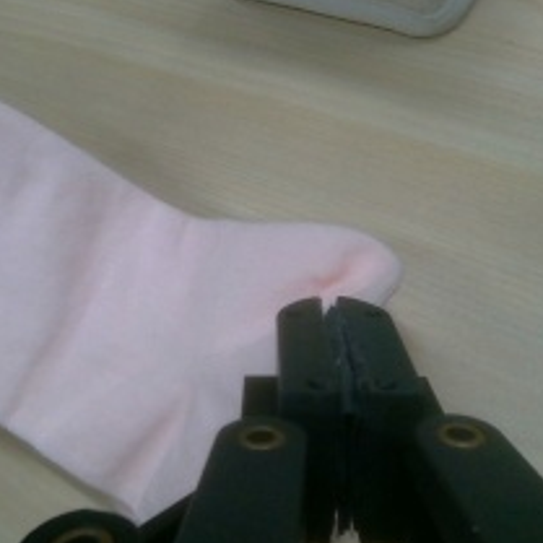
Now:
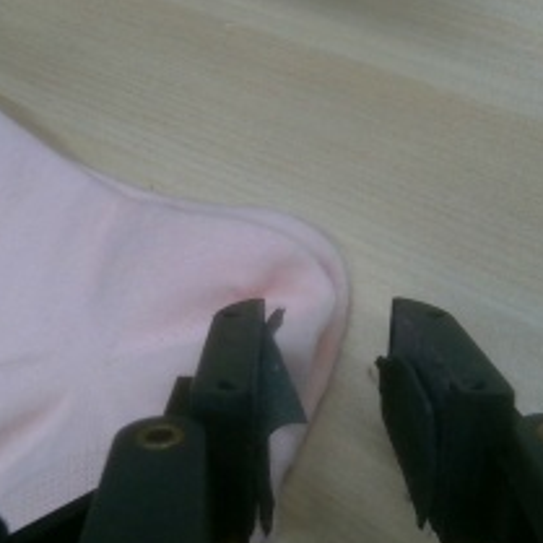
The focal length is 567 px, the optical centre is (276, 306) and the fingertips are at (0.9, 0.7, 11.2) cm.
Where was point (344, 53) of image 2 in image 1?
[381, 125]
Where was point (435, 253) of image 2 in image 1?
[466, 292]
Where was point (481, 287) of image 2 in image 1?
[506, 319]
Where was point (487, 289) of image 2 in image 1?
[511, 321]
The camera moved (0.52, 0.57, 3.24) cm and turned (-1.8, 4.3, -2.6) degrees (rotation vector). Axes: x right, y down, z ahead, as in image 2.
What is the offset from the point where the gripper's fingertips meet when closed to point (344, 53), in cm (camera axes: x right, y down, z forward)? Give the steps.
In image 1: (381, 125)
Lens distortion: small
Corrected for the turn = (381, 125) rotated by (1.8, -4.3, 2.6) degrees = (347, 111)
Shift in y = 111 - 53 = 58 px
Pixels from centre = 111 - 306 = -195 px
Depth = (focal length * move down - pixels from centre * move ahead) / shift = (567 * 0.57 - (-195) * 3.24) / 58 = (323.19 - (-631.8)) / 58 = 954.99 / 58 = 16.5 cm
Right of the camera = (x - centre x) * depth / focal length = (344 - 276) * 16.5 / 567 = 2.0 cm
Down from the camera = (y - centre y) * depth / focal length = (53 - 306) * 16.5 / 567 = -7.4 cm
Offset = (right, down, depth) - fingertips = (2.0, -7.4, 16.5) - (0.9, 0.7, 11.2) = (1.1, -8.1, 5.3) cm
Between the fingers? no
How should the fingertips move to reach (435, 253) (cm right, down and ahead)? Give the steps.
In image 1: (466, 292)
Lens distortion: small
Corrected for the turn = (466, 292) rotated by (1.8, -4.3, 2.6) degrees = (421, 282)
Shift in y = 282 - 253 = 29 px
Pixels from centre = 282 - 306 = -24 px
Depth = (focal length * move down - pixels from centre * move ahead) / shift = (567 * 0.57 - (-24) * 3.24) / 29 = (323.19 - (-77.76)) / 29 = 400.95 / 29 = 13.8 cm
Right of the camera = (x - centre x) * depth / focal length = (435 - 276) * 13.8 / 567 = 3.9 cm
Down from the camera = (y - centre y) * depth / focal length = (253 - 306) * 13.8 / 567 = -1.3 cm
Offset = (right, down, depth) - fingertips = (3.9, -1.3, 13.8) - (0.9, 0.7, 11.2) = (3.0, -2.0, 2.6) cm
Between the fingers? no
